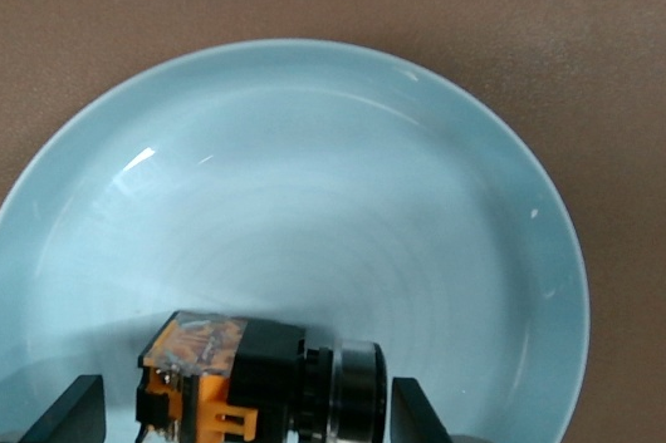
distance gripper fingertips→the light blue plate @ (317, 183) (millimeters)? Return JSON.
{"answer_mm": 78}

